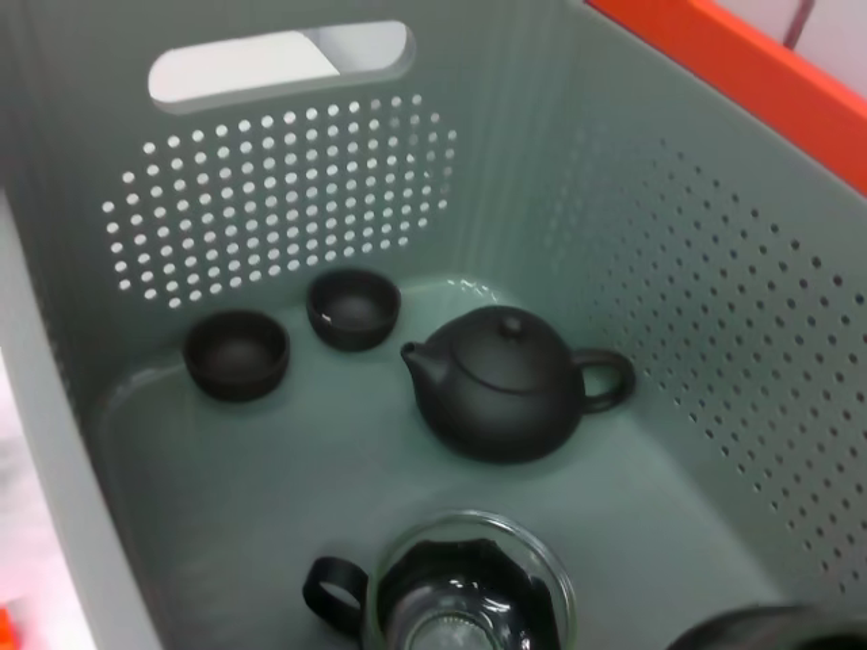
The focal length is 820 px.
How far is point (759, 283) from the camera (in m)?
0.330
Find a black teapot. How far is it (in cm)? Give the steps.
Position in the image: (497, 379)
Endpoints: (485, 307), (556, 449)
Span in pixels = sqrt((556 - 485)^2 + (449 - 307)^2) = 159 px
Actual span: about 7.4 cm
Distance = focal length * actual span / span in pixels = 820 * 7.4 / 159 = 38.2 cm
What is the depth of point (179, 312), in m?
0.388
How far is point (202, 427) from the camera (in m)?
0.385
